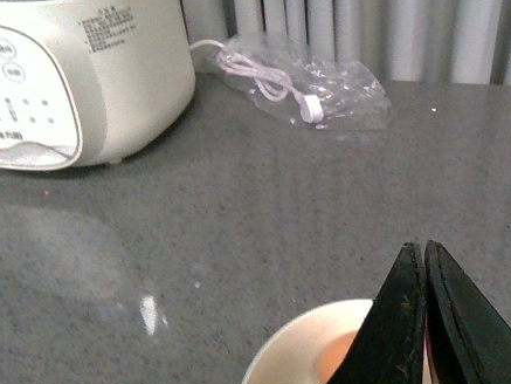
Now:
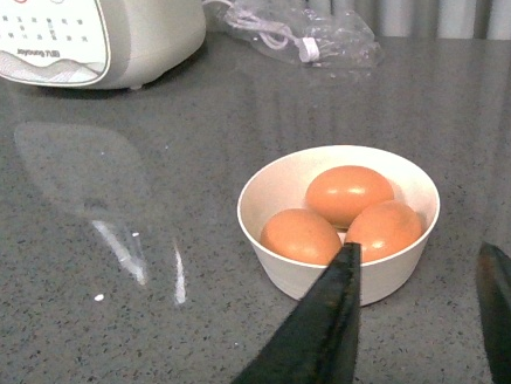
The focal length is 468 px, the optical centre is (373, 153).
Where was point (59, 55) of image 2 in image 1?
[21, 137]
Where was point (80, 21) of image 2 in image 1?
[44, 102]
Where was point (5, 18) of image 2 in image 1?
out of view
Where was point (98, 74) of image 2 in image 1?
[69, 157]
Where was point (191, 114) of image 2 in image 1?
[177, 202]
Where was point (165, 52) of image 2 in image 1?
[148, 123]
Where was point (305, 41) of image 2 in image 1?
[307, 99]
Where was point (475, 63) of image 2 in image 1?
[495, 122]
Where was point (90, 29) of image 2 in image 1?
[57, 111]
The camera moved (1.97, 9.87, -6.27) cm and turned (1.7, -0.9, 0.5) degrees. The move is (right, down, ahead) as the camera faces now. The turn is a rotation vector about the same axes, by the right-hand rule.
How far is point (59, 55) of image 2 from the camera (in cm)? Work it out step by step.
Match in image 1: (21, 137)
Lens distortion: too large to triangulate
Estimated depth ~ 45.8 cm
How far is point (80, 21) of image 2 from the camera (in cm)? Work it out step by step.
Match in image 1: (44, 102)
Lens distortion: small
Without the rotation = (44, 102) rotated by (-1.7, 0.9, -0.5) degrees = (55, 119)
Parallax in y = 119 - 21 = 98 px
Pixels from centre = 119 - 153 = -34 px
Depth = (focal length * move down - pixels from centre * move ahead) / parallax = (468 * 9.87 - (-34) * (-6.27)) / 98 = (4619.16 - 213.18) / 98 = 4405.98 / 98 = 45.0 cm
